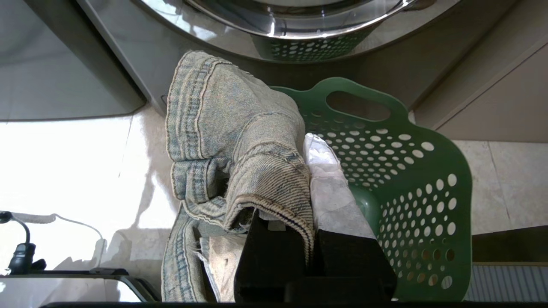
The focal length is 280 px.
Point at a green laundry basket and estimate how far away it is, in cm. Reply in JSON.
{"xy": [411, 179], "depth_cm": 53.2}
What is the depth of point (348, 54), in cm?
45.7
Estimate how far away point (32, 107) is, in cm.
67.7
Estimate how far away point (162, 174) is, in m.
0.701
